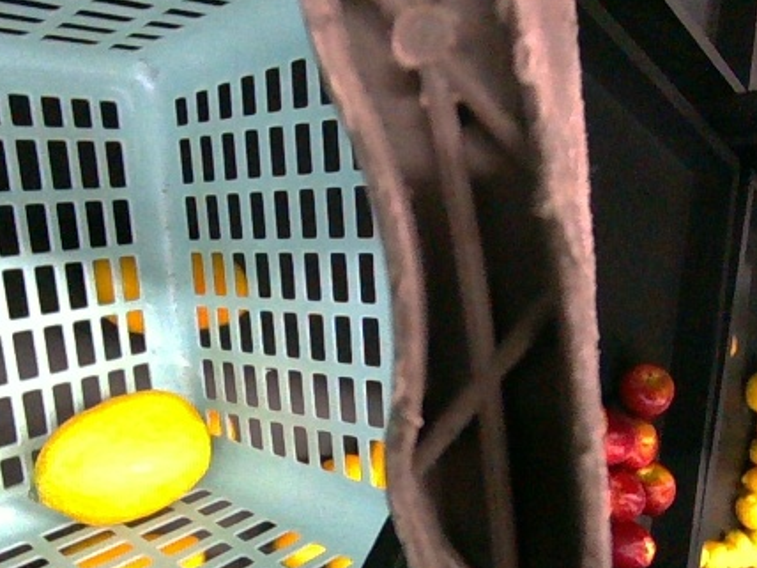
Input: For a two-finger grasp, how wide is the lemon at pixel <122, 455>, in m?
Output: The lemon at pixel <122, 455>: about 0.055 m.
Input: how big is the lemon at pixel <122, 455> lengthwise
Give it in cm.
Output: Estimated 7.8 cm.
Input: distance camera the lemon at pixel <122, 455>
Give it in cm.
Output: Roughly 30.7 cm from the viewpoint.
